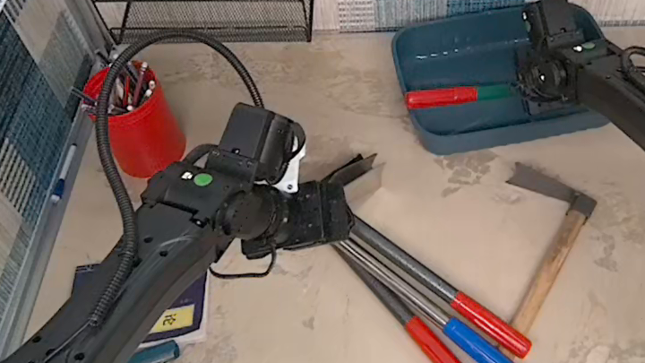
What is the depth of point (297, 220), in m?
0.722
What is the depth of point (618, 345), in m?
0.880
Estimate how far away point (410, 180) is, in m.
1.046
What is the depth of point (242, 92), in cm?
115.8
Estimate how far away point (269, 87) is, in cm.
117.2
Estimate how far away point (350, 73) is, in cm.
117.5
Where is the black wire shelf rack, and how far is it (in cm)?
(142, 9), 121.1 cm
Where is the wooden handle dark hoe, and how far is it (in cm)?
(581, 206), 98.5 cm
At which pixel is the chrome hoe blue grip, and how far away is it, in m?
(484, 352), 0.824 m
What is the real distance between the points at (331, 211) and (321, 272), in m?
0.243
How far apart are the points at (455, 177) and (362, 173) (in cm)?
15.3
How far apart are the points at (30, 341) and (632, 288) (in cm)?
74.6
